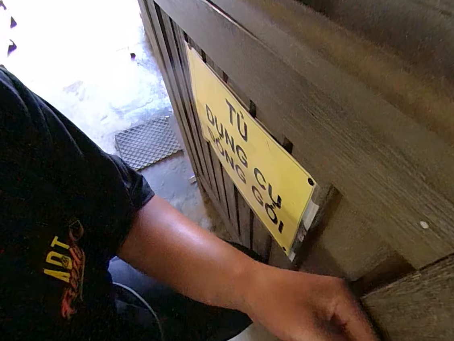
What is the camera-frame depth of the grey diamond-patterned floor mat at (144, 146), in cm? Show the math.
Opposite edges: (118, 154), (174, 131)
Physical size across the view ~ 32.6 cm
Size in the image = sqrt((174 - 118)**2 + (154 - 131)**2) = 61 px
Focal length ~ 250 px
Depth = focal length * physical size / size in the image = 250 * 32.6 / 61 = 133.6 cm
